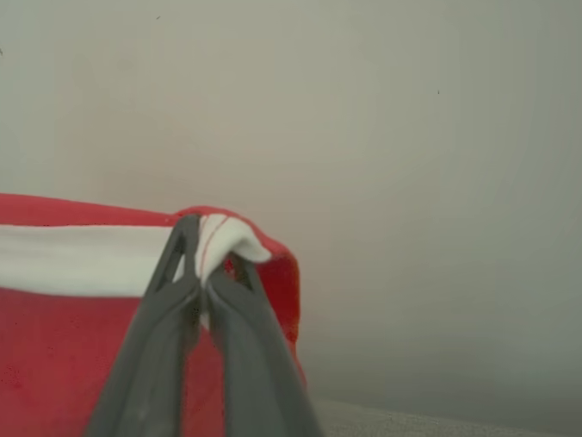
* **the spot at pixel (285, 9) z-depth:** 30 cm.
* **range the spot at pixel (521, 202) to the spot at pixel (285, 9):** 21 cm.
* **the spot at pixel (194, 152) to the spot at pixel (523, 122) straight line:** 24 cm.
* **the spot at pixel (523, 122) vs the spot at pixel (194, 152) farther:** The spot at pixel (194, 152).
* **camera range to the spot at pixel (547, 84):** 29 cm.
